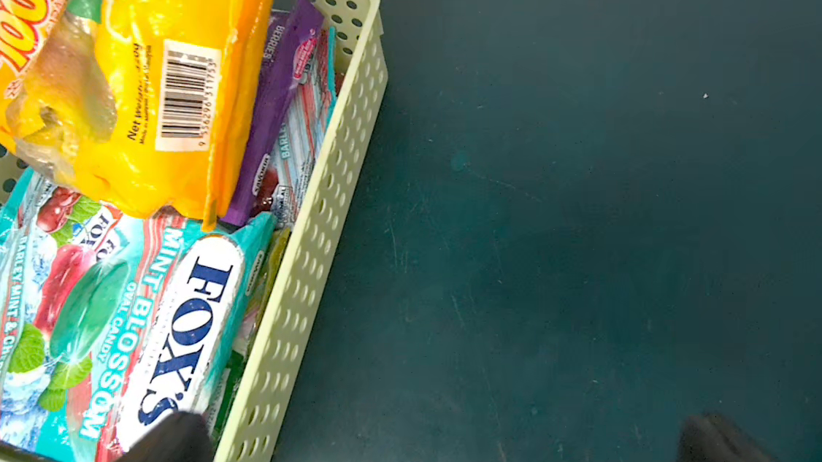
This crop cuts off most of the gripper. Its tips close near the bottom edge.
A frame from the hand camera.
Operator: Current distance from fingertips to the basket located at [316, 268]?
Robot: 0.215 m.
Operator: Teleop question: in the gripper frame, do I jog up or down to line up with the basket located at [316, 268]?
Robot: Down.
